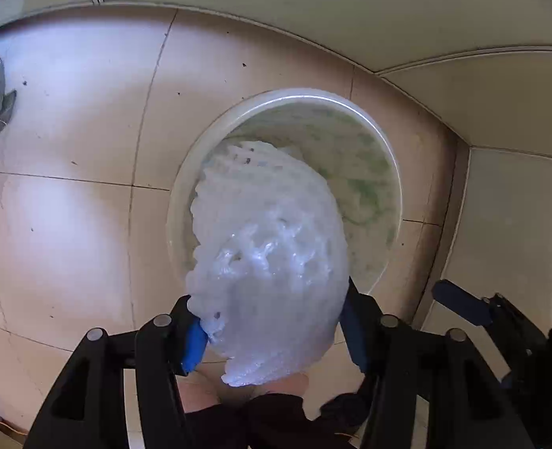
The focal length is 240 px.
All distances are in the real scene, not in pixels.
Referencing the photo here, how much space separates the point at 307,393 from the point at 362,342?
0.579 m

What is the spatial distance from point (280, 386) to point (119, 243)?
1.291 feet

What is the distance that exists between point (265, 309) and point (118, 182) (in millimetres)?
257

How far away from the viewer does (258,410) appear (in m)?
0.374

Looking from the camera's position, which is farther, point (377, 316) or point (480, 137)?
point (480, 137)

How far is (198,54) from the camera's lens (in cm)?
23.6

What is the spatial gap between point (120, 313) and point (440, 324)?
2.149 feet

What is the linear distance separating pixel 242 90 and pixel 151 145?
0.431 feet

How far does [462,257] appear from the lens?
1.364ft

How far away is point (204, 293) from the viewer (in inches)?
3.43

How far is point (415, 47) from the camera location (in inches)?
6.61

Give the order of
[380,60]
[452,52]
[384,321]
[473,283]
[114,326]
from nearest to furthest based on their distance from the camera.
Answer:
[384,321] < [452,52] < [380,60] < [114,326] < [473,283]

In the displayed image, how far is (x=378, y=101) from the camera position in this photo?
1.131ft

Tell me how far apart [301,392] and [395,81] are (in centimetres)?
60.7

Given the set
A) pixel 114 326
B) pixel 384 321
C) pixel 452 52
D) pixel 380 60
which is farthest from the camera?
pixel 114 326

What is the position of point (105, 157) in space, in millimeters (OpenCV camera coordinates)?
(-205, -78, 231)

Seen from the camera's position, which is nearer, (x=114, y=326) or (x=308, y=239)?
(x=308, y=239)

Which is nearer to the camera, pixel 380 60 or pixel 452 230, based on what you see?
pixel 380 60

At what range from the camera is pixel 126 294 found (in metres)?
0.284

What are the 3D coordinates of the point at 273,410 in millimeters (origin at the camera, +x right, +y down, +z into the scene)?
(-7, 367, 376)

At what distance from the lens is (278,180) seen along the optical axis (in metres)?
0.098

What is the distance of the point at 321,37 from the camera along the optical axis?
0.212 metres

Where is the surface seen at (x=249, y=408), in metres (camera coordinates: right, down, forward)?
(-0.054, 0.369, 0.383)
